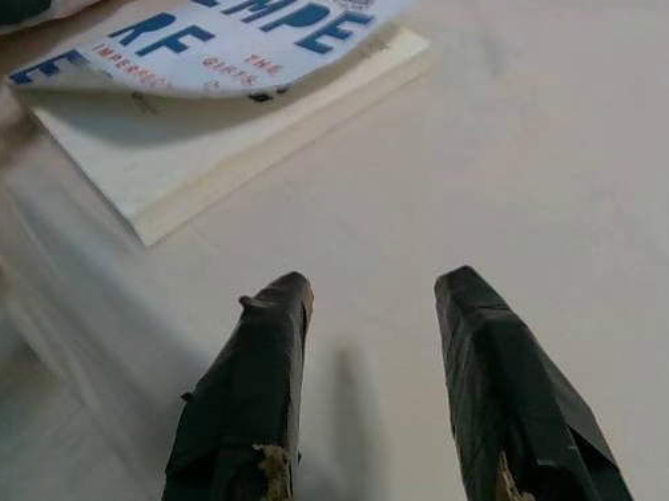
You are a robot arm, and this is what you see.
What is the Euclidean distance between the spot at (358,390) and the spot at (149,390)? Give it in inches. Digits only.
3.0

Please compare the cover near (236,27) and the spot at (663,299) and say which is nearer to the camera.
spot at (663,299)

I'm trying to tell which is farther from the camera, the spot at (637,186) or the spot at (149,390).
spot at (637,186)

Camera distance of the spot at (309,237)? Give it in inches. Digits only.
8.6

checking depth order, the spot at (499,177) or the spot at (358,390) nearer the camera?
spot at (358,390)

